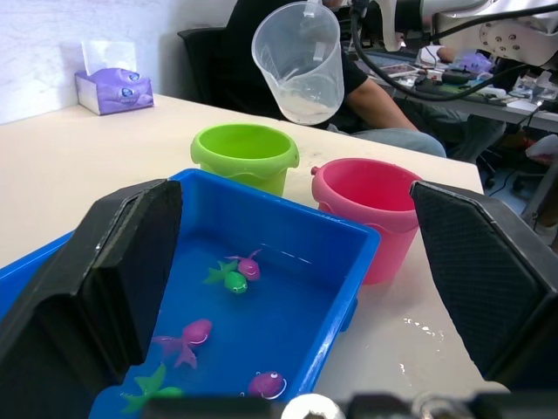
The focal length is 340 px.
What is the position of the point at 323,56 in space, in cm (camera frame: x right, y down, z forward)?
(5.0, -16.8, 38.3)

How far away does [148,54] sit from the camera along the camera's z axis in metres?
0.855

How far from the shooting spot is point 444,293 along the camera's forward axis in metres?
0.082

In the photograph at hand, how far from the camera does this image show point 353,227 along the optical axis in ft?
0.918

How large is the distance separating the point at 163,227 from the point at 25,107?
0.745 m

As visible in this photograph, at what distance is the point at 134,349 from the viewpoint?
6.8 cm

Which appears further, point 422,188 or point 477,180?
point 477,180

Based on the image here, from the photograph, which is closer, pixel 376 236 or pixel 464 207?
pixel 464 207

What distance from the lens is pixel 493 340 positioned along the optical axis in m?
0.065

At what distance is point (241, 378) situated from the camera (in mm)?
228

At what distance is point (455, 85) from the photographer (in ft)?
3.738

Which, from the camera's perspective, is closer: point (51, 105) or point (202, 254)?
point (202, 254)

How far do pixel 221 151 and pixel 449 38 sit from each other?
0.911 ft

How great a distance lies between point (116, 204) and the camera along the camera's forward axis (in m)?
0.071

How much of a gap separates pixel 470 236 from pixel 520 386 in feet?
0.094

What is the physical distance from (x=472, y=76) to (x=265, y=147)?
1.085 meters

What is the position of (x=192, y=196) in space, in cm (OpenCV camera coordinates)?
(-8.5, -1.0, 33.9)

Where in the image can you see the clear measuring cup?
[300,59]
